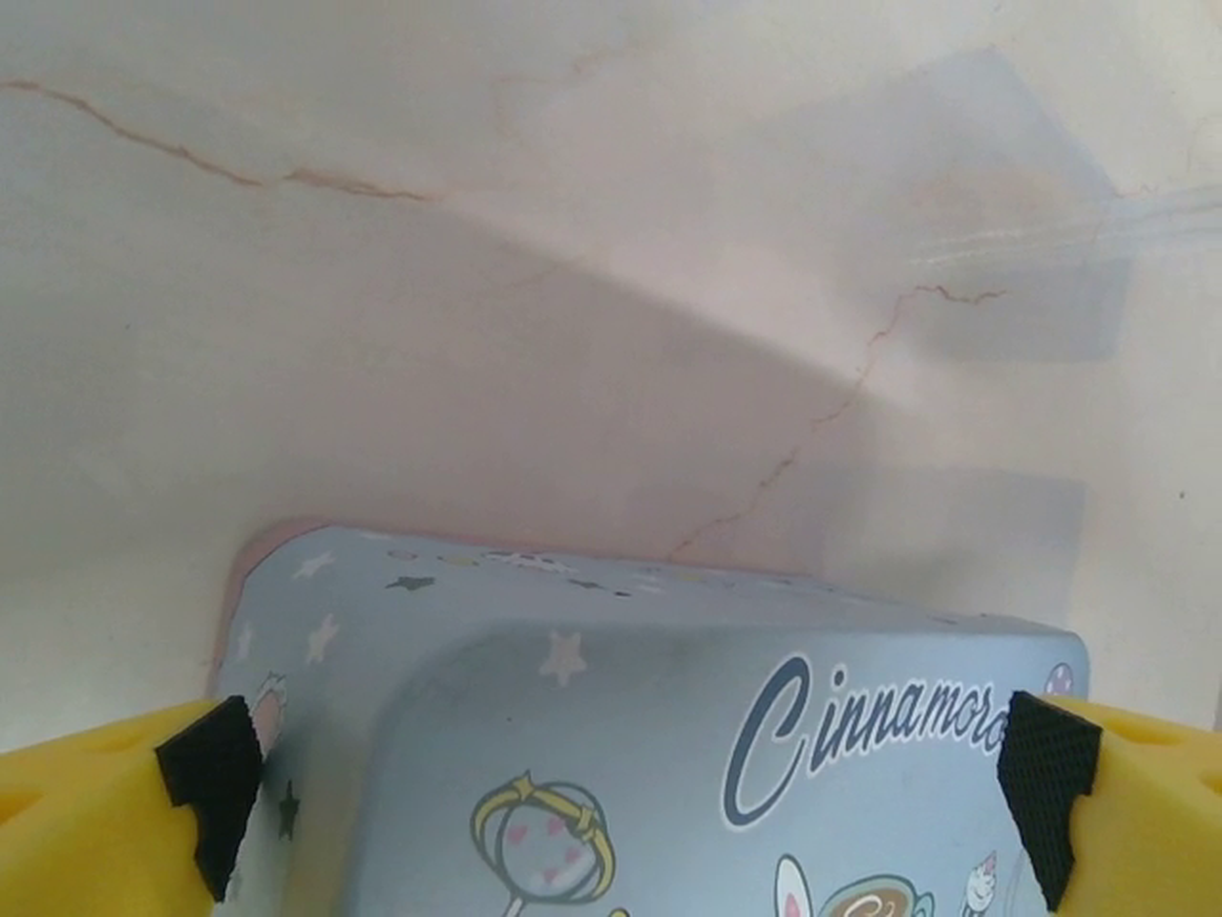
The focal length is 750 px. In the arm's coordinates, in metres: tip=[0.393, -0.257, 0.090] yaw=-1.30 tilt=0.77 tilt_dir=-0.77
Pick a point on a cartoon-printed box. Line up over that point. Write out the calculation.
Cartoon-printed box: at (506, 734)
Where the gripper would land: (624, 737)
Gap right in the picture ≈ -0.020 m
Gap up in the picture ≈ 0.009 m
Picture right, in the arm's axes = (cos(yaw), sin(yaw)) = (cos(-1.30), sin(-1.30)) = (0.267, -0.964)
Picture up, in the arm's axes = (-sin(yaw), cos(yaw)) = (0.964, 0.267)
Move = gap right · picture right + gap up · picture up = -0.020 · (0.267, -0.964) + 0.009 · (0.964, 0.267) = (0.003, 0.022) m
New position = tip + move = (0.393, -0.257) + (0.003, 0.022) = (0.396, -0.235) m
Distance to move = √(0.003² + 0.022²) = 0.022 m
Lined up before the move (within 0.02 m)? 0.022 ≥ 0.02, so no
